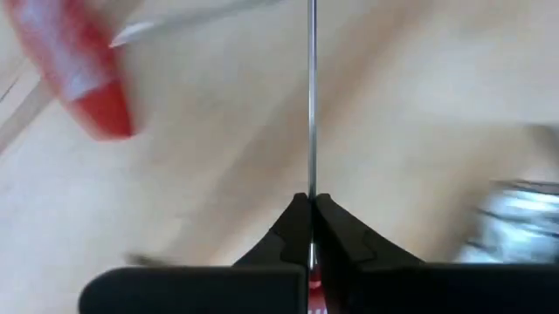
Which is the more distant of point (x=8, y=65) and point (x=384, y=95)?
point (x=384, y=95)
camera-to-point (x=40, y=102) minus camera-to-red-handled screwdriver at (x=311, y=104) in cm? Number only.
-3.9
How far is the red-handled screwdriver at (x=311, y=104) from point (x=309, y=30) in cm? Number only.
3.6
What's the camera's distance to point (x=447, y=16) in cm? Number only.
16.3
